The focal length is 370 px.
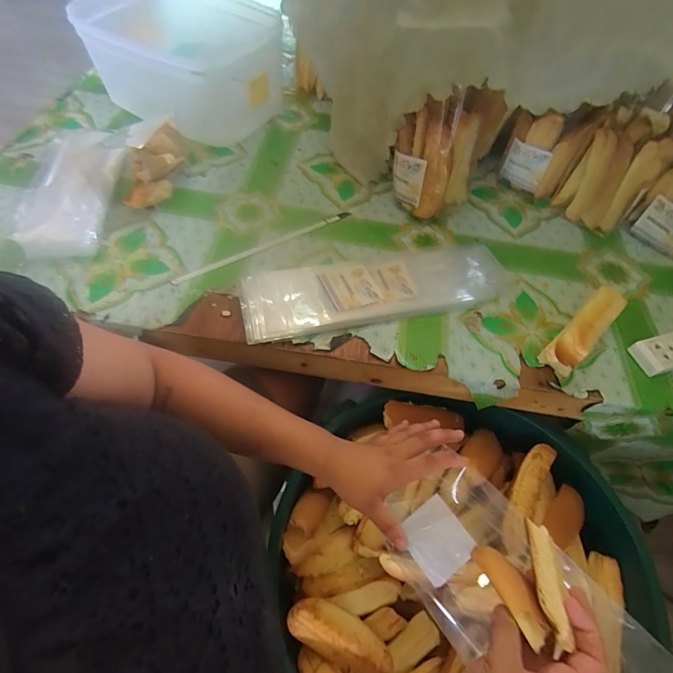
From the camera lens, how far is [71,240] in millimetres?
507

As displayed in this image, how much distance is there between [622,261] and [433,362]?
15.10 inches

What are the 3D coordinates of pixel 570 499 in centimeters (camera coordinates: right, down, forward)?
(29.5, 20.6, 47.2)

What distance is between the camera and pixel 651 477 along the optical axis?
2.047 ft

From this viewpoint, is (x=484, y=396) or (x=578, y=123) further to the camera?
(x=578, y=123)

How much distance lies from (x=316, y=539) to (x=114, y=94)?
0.827 metres

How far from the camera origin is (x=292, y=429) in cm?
36.7

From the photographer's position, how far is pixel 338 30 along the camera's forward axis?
25.31 inches

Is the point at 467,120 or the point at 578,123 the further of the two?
the point at 578,123

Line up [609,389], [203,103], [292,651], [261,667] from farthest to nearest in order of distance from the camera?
[203,103], [609,389], [292,651], [261,667]

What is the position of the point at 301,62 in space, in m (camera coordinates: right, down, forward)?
(-0.074, -0.580, 0.790)

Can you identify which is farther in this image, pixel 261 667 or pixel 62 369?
pixel 62 369

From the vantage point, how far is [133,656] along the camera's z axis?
0.491 ft

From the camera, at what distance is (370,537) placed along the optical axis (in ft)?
1.521

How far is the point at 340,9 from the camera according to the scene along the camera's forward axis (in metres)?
0.621

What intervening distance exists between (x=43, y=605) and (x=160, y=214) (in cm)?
56.2

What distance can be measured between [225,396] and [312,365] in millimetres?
155

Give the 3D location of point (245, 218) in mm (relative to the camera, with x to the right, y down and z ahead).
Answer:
(-146, -191, 604)

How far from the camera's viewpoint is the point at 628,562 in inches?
18.03

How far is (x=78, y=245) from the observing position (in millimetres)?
508

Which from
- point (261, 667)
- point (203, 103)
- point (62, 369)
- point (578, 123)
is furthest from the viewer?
point (203, 103)

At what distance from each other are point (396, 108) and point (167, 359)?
1.520ft

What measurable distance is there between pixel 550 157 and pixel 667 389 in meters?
0.383
